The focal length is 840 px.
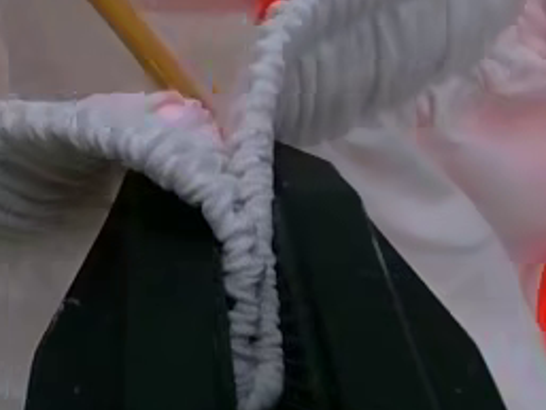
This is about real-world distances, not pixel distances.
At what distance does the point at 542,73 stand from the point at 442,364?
102mm

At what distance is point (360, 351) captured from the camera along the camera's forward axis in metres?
0.07

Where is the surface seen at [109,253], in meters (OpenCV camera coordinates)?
(-0.013, 0.004, 0.068)

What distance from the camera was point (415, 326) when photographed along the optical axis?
68 mm

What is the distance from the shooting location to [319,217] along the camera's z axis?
7.2cm

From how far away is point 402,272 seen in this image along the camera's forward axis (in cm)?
7.1

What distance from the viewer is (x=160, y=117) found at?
2.98 inches

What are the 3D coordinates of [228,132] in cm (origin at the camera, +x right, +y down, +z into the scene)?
(-0.4, -0.7, 7.9)

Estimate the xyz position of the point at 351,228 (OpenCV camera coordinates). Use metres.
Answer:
(0.006, 0.002, 0.072)

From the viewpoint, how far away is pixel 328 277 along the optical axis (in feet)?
0.22

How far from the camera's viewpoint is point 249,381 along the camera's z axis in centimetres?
6.9

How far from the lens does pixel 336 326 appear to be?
0.215ft

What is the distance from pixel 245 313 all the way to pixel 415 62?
49 mm

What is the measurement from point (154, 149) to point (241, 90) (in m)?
0.01

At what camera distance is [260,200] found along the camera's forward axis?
0.07 meters
